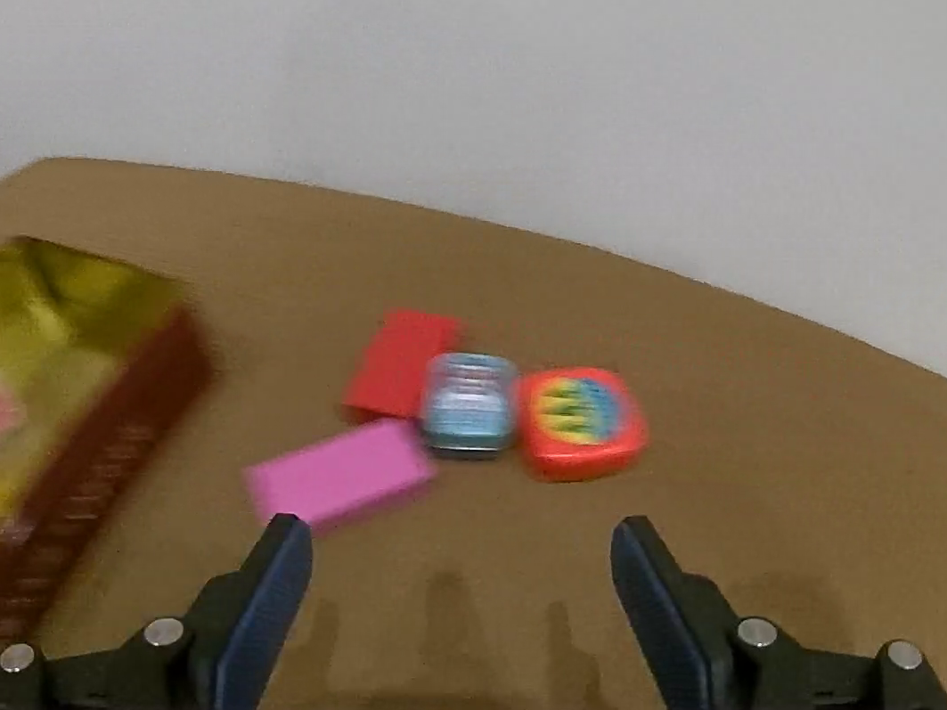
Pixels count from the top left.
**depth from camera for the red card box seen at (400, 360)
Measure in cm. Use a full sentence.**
The z-distance from the camera to the red card box seen at (400, 360) is 23.5 centimetres.

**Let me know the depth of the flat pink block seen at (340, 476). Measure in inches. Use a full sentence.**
Measured from the camera, the flat pink block seen at (340, 476) is 7.8 inches away.

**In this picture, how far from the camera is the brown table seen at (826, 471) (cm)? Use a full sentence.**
From the lens, the brown table seen at (826, 471) is about 21.6 centimetres away.

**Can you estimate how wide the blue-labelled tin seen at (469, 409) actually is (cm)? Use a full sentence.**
Measured across, the blue-labelled tin seen at (469, 409) comes to 3.6 centimetres.

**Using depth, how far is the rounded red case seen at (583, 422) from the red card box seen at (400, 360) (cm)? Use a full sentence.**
Between the rounded red case seen at (583, 422) and the red card box seen at (400, 360), the distance is 8.1 centimetres.

